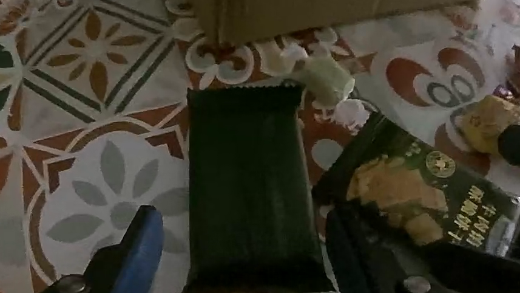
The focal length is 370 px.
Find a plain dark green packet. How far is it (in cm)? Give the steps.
Location: (250, 208)
Endpoints: (189, 188), (309, 188)
Size in pixels = 309 − 189 = 120 px
Physical size ≈ 4.6 cm
Distance from the camera = focal length × physical size ÷ size in pixels = 370 × 4.6 ÷ 120 = 14.2 cm
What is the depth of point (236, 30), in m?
0.18
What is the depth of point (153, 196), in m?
0.15
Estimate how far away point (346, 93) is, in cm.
17.3
